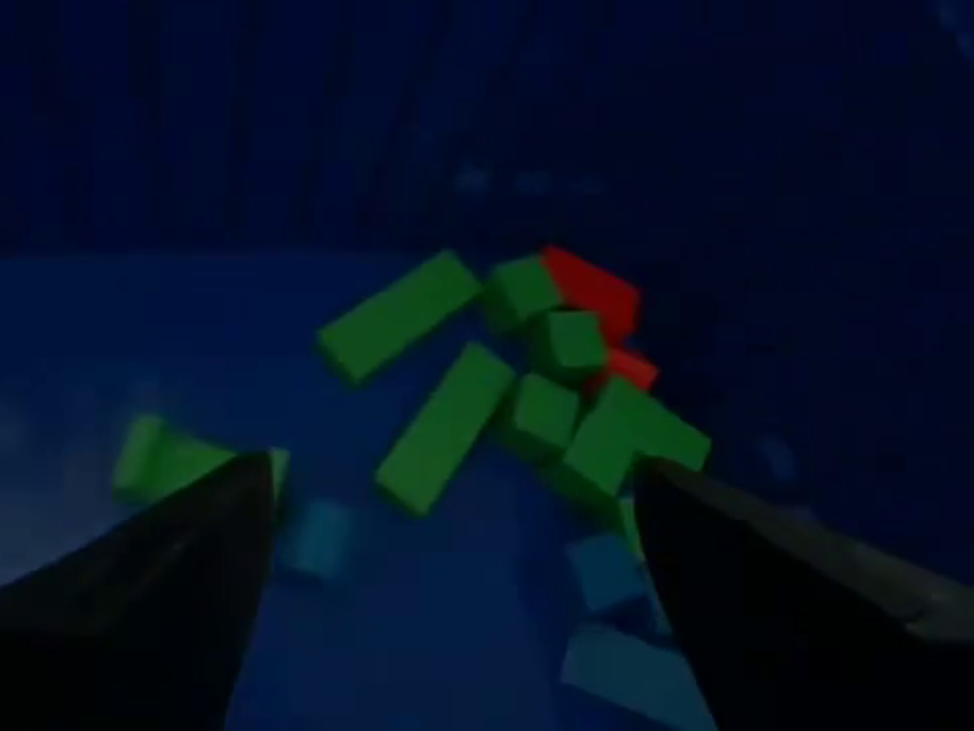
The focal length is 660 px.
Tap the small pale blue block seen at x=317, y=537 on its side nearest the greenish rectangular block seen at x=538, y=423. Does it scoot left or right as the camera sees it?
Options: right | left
left
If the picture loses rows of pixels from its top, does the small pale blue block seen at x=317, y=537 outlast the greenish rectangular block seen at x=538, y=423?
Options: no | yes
yes
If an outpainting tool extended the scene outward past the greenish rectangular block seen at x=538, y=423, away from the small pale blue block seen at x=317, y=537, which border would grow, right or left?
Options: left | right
right
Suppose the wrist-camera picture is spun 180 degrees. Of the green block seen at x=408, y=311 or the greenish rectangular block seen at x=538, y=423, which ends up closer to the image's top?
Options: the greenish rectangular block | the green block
the greenish rectangular block
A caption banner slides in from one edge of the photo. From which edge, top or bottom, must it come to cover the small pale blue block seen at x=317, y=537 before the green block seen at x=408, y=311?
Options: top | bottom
bottom
